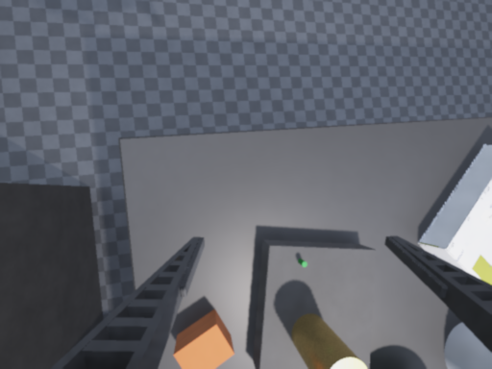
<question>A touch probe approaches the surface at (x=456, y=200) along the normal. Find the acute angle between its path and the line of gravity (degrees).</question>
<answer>roughly 89 deg</answer>
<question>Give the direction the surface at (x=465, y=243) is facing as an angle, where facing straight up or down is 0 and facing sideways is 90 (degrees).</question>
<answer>roughly 0 deg</answer>
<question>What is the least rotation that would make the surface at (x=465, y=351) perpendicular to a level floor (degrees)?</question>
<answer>roughly 6 deg</answer>
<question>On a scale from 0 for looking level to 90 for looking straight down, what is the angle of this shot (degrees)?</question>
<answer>roughly 79 deg</answer>
